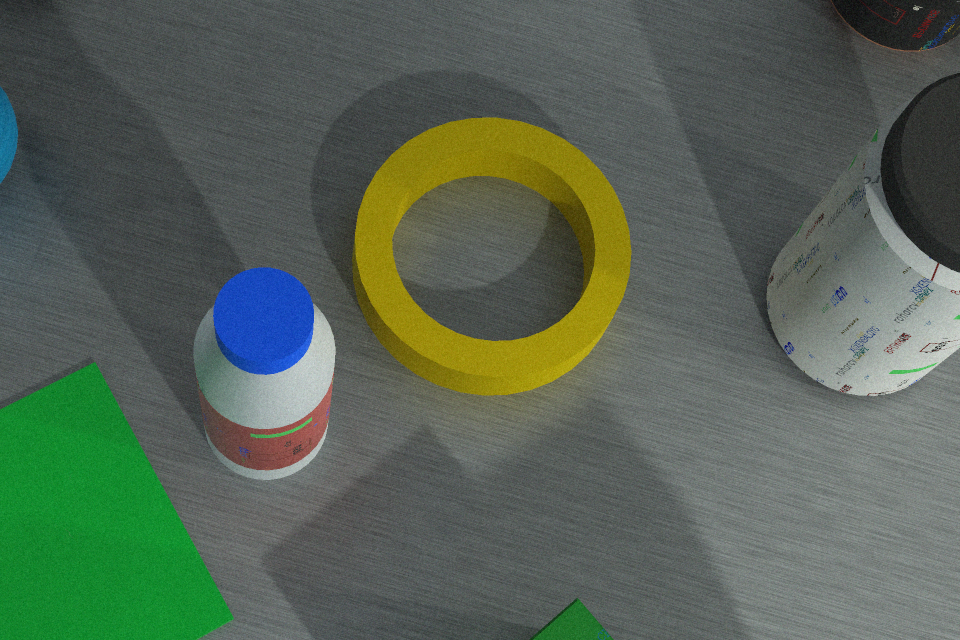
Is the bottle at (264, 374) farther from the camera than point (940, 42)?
No
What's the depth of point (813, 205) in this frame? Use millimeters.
660 mm
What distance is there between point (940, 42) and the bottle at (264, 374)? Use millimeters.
339 mm
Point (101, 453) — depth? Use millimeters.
593 mm
